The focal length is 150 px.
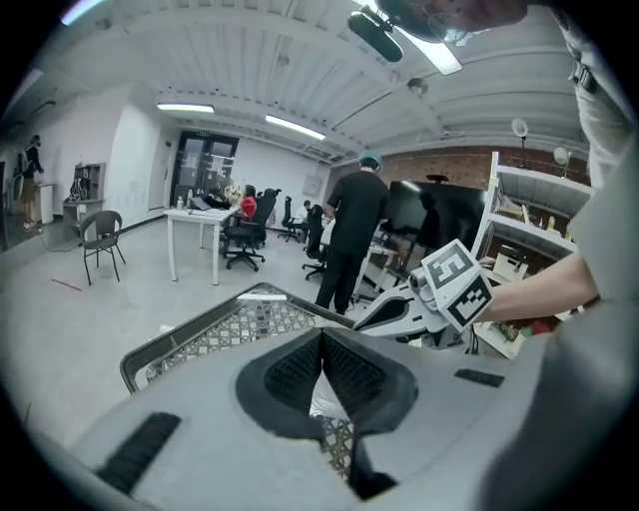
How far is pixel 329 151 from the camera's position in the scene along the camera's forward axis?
3.753 meters

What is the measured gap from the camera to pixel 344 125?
255.6 cm

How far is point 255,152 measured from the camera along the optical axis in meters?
3.849

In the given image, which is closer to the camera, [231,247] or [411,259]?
[411,259]

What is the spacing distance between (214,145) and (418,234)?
5.501m

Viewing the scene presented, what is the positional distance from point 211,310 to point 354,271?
1150mm

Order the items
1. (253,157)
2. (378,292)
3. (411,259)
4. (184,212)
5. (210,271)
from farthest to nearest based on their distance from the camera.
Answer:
(253,157)
(378,292)
(411,259)
(210,271)
(184,212)

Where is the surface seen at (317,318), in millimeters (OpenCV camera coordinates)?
(-10, 253, 562)

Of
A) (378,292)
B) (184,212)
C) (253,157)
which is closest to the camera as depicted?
(184,212)

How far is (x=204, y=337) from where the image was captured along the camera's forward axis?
333mm

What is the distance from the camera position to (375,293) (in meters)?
2.354

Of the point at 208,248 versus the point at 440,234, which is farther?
the point at 208,248

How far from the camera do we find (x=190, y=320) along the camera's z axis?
35.0 cm

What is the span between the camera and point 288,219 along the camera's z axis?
4.097 metres

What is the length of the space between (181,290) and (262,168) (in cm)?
420.5

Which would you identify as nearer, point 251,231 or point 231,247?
point 251,231

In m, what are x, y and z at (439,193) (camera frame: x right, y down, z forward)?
(1.286, -0.657, 1.299)

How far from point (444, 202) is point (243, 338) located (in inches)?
76.12

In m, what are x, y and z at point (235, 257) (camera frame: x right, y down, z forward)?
(-1.216, 0.053, 2.005)

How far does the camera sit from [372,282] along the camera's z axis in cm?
270.5

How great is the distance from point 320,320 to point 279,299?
0.194m

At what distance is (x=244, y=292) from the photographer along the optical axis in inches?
22.52

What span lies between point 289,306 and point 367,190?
1033mm
